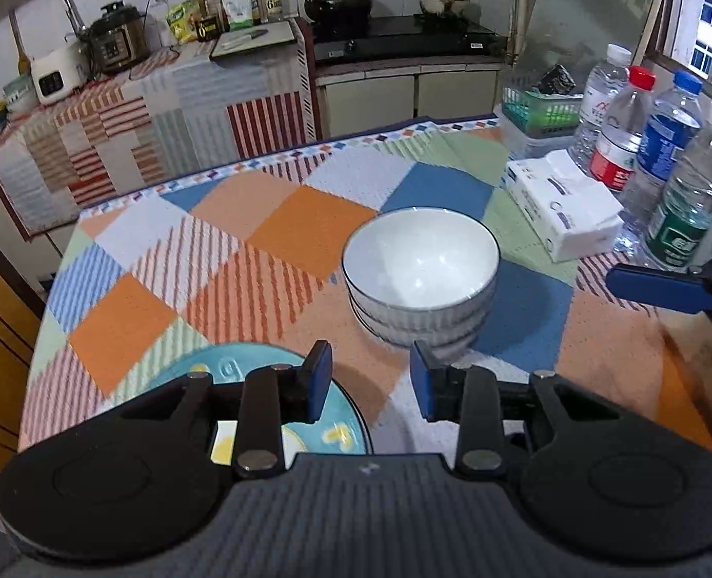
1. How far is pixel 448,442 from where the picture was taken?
28.7 centimeters from the camera.
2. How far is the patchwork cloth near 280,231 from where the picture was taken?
45.6 centimeters from the camera.
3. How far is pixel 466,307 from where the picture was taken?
24.8 centimeters from the camera.
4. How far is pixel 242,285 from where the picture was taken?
40.7 centimeters from the camera.
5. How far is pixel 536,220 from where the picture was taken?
40.0 centimeters from the camera.
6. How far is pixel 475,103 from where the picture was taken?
128.4 centimeters from the camera.
